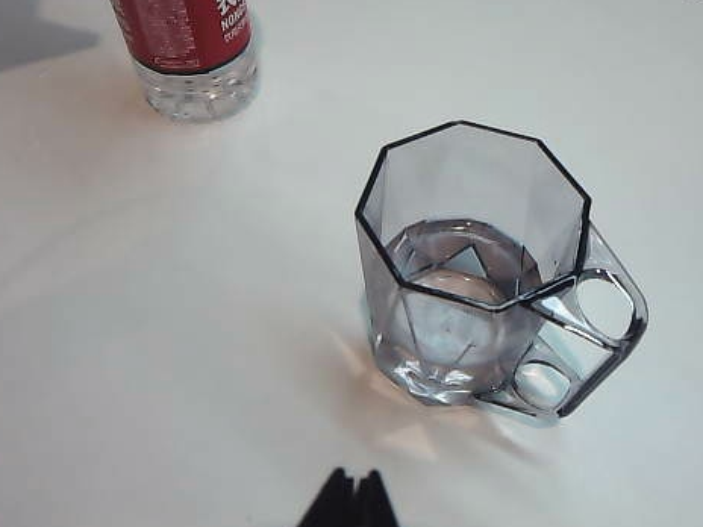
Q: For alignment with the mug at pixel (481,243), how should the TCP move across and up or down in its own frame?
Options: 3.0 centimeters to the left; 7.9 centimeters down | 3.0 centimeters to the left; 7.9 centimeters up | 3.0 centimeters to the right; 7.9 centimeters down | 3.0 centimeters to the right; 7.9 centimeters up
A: 3.0 centimeters to the right; 7.9 centimeters down
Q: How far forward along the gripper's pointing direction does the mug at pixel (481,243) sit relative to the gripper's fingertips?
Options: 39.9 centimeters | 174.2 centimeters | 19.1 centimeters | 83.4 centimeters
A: 19.1 centimeters
